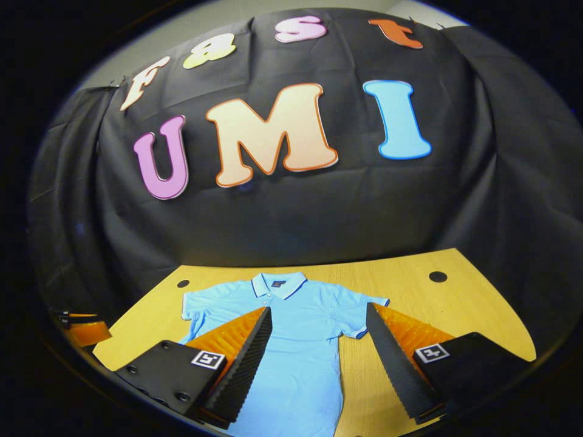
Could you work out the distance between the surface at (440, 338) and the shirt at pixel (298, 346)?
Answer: 33.4 cm
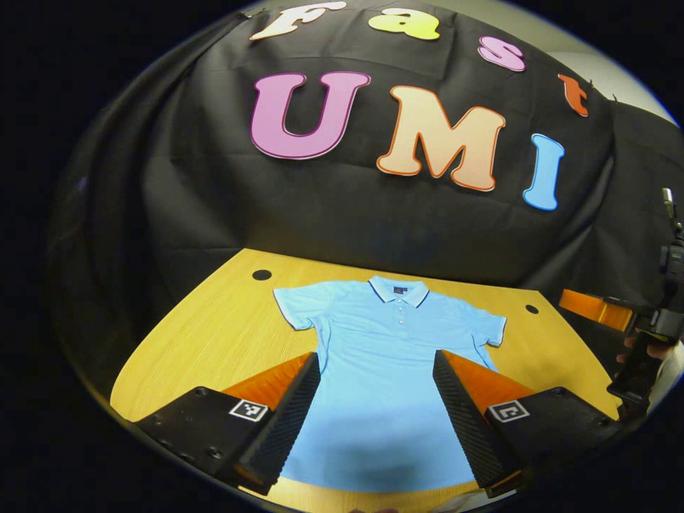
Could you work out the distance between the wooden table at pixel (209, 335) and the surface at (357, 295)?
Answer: 34.4 cm
